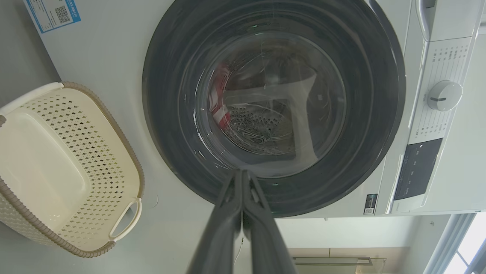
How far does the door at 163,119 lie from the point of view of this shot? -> 14.9 inches
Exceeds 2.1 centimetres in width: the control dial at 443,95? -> yep
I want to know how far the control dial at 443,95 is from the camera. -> 12.8 inches
